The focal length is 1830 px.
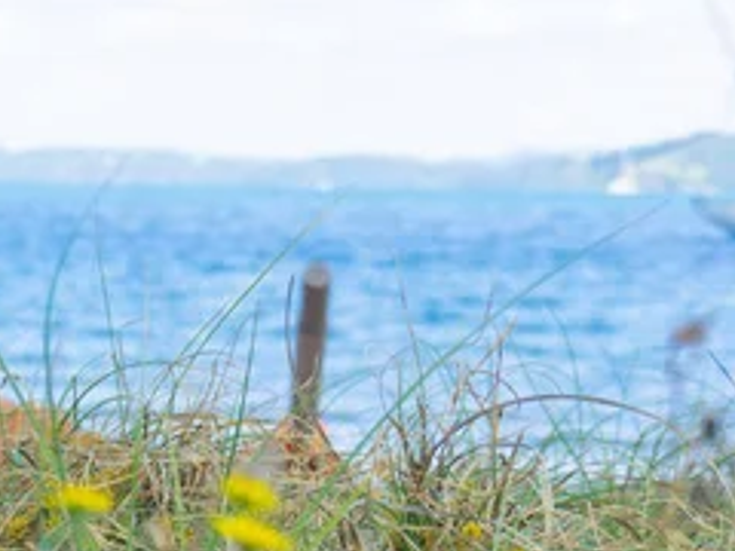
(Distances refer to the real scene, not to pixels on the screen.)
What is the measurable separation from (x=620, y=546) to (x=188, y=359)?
798 mm

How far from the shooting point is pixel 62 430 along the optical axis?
3169 mm

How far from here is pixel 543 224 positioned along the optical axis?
66.7 m

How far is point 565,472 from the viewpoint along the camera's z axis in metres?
3.43

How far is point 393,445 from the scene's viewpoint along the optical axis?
10.1 feet

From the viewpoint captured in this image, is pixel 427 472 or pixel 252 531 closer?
pixel 252 531

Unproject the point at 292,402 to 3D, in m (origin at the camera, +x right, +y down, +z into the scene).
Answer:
(-0.15, 0.26, 3.77)

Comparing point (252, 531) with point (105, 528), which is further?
point (105, 528)

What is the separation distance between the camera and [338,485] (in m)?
2.90

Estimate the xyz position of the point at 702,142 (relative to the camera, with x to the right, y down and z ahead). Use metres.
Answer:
(0.71, -0.28, 4.03)

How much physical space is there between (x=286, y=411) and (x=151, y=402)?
306 millimetres

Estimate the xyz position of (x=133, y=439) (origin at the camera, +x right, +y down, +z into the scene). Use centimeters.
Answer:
(-41, 28, 315)

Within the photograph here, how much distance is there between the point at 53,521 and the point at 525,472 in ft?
2.60

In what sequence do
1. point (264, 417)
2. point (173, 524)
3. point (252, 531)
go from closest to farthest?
point (252, 531) < point (173, 524) < point (264, 417)

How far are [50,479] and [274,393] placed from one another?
105 centimetres

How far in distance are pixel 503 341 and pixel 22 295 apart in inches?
1162

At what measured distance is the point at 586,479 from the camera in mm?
3197

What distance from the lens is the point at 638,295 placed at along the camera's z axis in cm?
3490

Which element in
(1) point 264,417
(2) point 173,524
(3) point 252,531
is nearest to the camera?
(3) point 252,531

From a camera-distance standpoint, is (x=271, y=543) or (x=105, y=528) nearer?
(x=271, y=543)

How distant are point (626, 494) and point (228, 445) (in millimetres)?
706

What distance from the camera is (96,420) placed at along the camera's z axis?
348cm

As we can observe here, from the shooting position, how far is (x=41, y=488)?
115 inches
